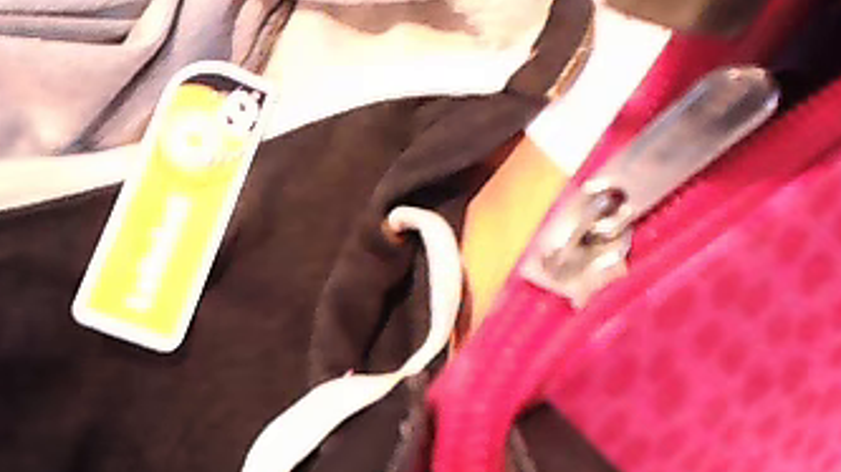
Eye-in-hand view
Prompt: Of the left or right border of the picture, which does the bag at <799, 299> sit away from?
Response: left

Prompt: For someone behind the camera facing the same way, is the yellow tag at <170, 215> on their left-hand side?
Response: yes

